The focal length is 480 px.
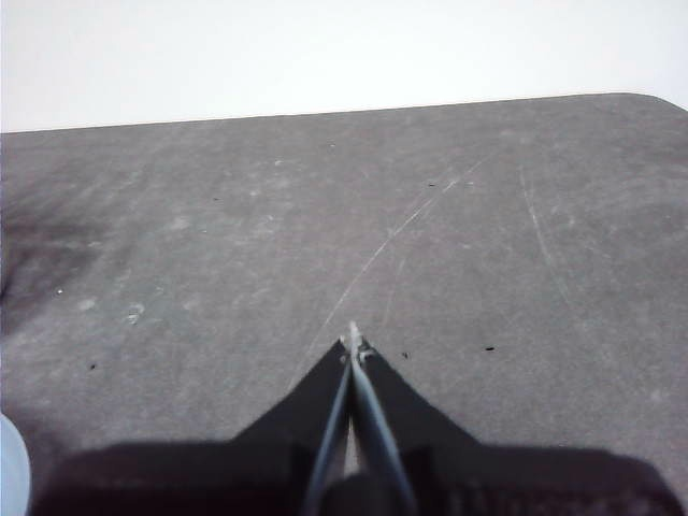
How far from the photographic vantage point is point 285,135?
0.650 metres

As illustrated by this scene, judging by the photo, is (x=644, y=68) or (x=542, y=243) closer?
(x=542, y=243)

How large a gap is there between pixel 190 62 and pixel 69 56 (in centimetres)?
16.7

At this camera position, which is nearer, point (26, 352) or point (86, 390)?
point (86, 390)

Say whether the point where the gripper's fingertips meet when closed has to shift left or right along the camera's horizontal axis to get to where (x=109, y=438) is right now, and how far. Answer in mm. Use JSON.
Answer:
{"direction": "left", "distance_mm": 128}

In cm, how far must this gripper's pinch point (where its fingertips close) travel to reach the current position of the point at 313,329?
18.9

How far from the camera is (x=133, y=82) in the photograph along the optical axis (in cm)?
70.1

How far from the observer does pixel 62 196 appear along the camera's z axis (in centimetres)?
51.9

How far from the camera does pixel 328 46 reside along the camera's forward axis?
683mm

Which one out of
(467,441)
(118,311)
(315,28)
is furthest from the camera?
(315,28)

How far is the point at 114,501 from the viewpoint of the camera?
5.2cm

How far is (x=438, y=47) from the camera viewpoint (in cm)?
68.8

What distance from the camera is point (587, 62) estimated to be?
70.3 cm

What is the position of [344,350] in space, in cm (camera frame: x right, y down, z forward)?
(-0.2, 2.3, 11.8)

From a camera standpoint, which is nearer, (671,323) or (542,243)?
(671,323)

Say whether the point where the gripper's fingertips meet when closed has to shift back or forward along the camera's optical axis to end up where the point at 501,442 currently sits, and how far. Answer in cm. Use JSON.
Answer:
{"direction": "forward", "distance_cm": 10.8}

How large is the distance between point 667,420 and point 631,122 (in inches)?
19.12

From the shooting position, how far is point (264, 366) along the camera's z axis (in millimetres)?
294

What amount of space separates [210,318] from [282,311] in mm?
49

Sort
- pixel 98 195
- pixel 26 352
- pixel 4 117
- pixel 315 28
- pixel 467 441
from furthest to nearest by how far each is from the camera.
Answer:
pixel 4 117, pixel 315 28, pixel 98 195, pixel 26 352, pixel 467 441

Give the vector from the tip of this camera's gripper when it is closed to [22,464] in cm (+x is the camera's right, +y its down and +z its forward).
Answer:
(-14.9, 6.8, 8.4)

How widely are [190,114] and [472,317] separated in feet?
1.893

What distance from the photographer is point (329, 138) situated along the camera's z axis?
0.632m

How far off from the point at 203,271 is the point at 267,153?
0.838 feet

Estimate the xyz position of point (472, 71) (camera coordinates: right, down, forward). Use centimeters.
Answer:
(17.4, -26.9, 70.6)

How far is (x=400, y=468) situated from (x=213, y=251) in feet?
1.180

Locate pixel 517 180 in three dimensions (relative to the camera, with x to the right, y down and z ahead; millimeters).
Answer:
(167, -77, 491)
